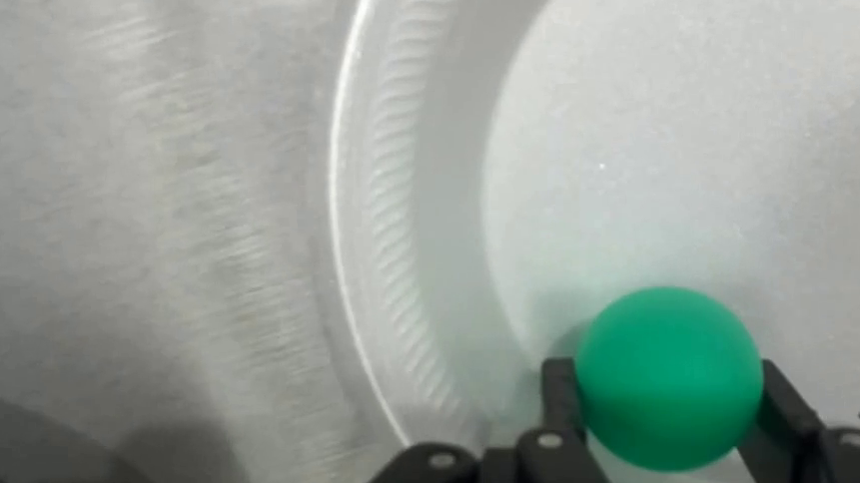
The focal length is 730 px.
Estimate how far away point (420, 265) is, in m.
0.174
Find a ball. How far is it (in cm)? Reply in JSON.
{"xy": [668, 356], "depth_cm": 14.5}
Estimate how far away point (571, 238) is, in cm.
18.3
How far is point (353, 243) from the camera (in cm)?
16.6
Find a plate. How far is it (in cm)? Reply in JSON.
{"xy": [828, 137], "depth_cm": 17.9}
